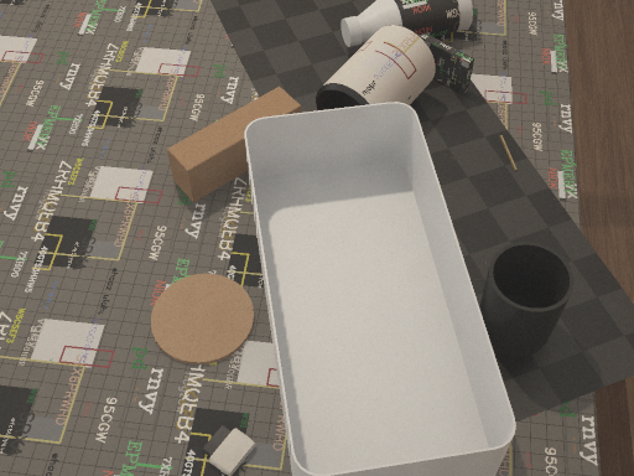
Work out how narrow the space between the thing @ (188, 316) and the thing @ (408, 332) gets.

1.2 cm

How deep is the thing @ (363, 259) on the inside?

7.9 cm

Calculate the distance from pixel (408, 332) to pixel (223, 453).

18.1 cm

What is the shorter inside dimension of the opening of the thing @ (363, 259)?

15.0 cm

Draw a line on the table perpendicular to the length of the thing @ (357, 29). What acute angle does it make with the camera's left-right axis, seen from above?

71°

